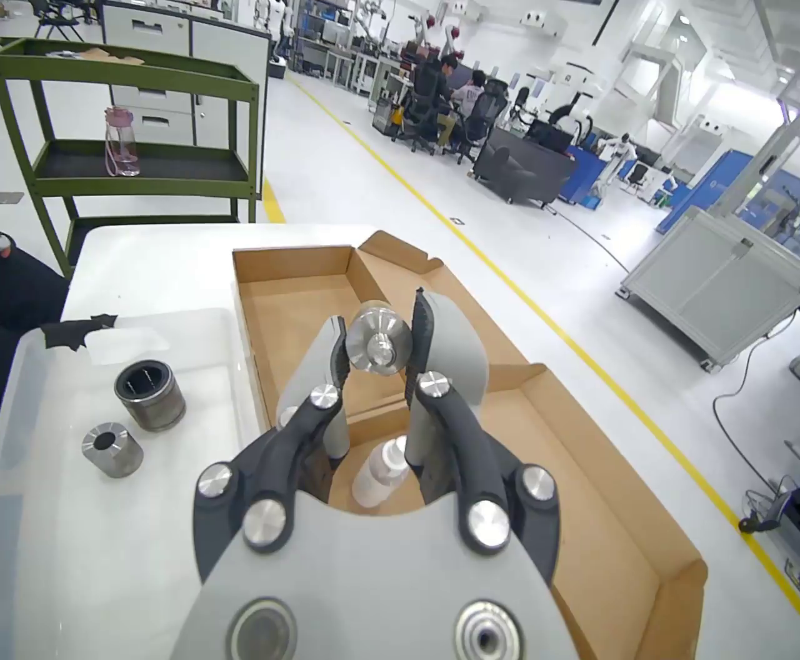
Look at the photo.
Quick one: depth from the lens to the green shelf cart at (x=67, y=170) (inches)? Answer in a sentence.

The z-distance from the camera to the green shelf cart at (x=67, y=170) is 34.2 in.

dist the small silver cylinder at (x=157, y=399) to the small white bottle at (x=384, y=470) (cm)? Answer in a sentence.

The straight-line distance between the small silver cylinder at (x=157, y=399) and the small white bottle at (x=384, y=470) is 23.6 cm.

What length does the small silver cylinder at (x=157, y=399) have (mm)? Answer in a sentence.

The actual length of the small silver cylinder at (x=157, y=399) is close to 80 mm.

